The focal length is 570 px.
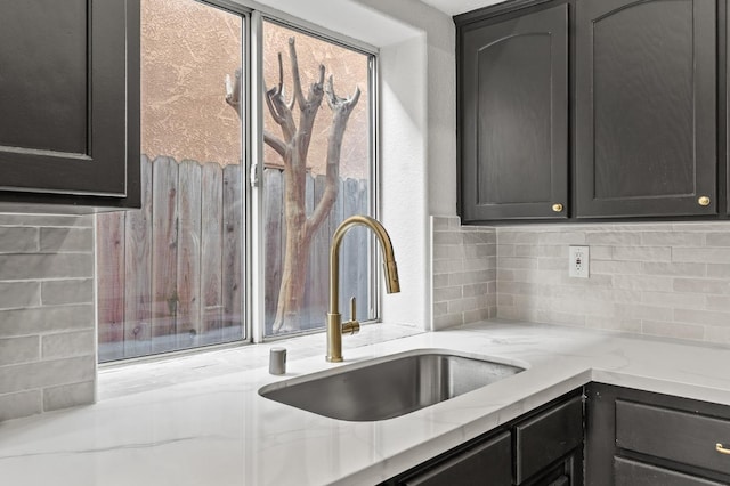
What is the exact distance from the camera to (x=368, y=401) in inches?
68.3

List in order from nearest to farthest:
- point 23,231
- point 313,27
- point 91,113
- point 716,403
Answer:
1. point 91,113
2. point 23,231
3. point 716,403
4. point 313,27

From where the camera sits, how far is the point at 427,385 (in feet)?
6.31

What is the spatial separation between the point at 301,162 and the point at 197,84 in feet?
1.55

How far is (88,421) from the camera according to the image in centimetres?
119

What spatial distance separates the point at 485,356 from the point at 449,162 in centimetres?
86

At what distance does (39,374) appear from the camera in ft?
4.01

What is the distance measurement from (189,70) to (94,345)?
0.90m

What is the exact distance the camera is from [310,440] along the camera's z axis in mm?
1083

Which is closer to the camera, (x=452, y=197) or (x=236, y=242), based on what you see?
(x=236, y=242)

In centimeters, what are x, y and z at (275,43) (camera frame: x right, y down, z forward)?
(-32, -70, 202)

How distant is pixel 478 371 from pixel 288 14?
1388 millimetres

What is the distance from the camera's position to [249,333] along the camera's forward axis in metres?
1.94

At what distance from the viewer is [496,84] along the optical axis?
2.24 metres

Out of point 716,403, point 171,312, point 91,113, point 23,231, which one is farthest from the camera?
point 171,312

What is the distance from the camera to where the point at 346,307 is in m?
2.31

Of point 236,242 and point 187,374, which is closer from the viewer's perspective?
point 187,374

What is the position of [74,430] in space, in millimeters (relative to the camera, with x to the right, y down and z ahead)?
(-576, 372, 1138)

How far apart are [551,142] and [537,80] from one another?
9.4 inches

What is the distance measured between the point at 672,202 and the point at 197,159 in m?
1.50

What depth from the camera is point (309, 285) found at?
83.9 inches

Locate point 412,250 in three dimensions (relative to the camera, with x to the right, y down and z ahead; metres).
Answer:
(0.19, 0.03, 2.30)
